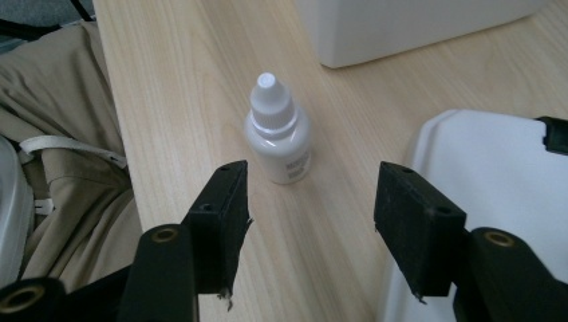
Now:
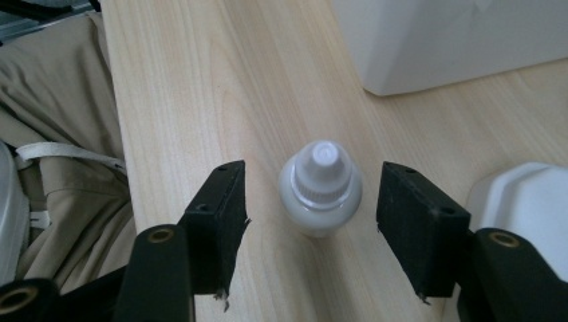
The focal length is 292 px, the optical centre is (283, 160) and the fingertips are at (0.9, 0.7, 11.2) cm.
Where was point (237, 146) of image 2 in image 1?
[217, 117]
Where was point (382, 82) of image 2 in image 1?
[332, 54]
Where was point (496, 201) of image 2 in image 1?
[423, 143]
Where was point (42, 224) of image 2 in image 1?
[45, 211]
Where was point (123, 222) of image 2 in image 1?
[120, 208]
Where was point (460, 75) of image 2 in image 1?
[396, 46]
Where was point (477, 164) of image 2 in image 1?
[415, 118]
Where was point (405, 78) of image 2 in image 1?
[349, 49]
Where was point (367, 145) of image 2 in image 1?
[325, 109]
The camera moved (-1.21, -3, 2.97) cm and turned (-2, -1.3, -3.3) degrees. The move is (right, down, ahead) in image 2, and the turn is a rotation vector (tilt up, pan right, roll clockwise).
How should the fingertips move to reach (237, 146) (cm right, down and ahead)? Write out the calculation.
In image 1: (217, 117)
Lens distortion: small
Corrected for the turn = (217, 117) rotated by (2, 1.3, 3.3) degrees = (226, 103)
Disparity in y = 103 − 146 = -43 px
Pixels from centre = 103 − 160 = -57 px
Depth = (focal length × move down − pixels from centre × move ahead) ÷ disparity = (292 × (-3) − (-57) × 2.97) ÷ (-43) = (-876 − (-169.29)) ÷ (-43) = -706.71 ÷ (-43) = 16.4 cm
Right of the camera = (x − centre x) × depth ÷ focal length = (237 − 283) × 16.4 ÷ 292 = -2.6 cm
Down from the camera = (y − centre y) × depth ÷ focal length = (146 − 160) × 16.4 ÷ 292 = -0.8 cm
Offset = (right, down, depth) − fingertips = (-2.6, -0.8, 16.4) − (0.9, 0.7, 11.2) = (-3.5, -1.5, 5.2) cm
Would closing now pinch that exact spot? no
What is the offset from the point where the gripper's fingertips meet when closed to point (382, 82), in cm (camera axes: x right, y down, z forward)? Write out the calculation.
In image 1: (332, 54)
Lens distortion: small
Corrected for the turn = (332, 54) rotated by (2, 1.3, 3.3) degrees = (346, 45)
Disparity in y = 45 − 82 = -37 px
Pixels from centre = 45 − 160 = -115 px
Depth = (focal length × move down − pixels from centre × move ahead) ÷ disparity = (292 × (-3) − (-115) × 2.97) ÷ (-37) = (-876 − (-341.55)) ÷ (-37) = -534.45 ÷ (-37) = 14.4 cm
Right of the camera = (x − centre x) × depth ÷ focal length = (382 − 283) × 14.4 ÷ 292 = 4.9 cm
Down from the camera = (y − centre y) × depth ÷ focal length = (82 − 160) × 14.4 ÷ 292 = -3.8 cm
Offset = (right, down, depth) − fingertips = (4.9, -3.8, 14.4) − (0.9, 0.7, 11.2) = (4.0, -4.5, 3.2) cm
Would closing now pinch that exact spot? no
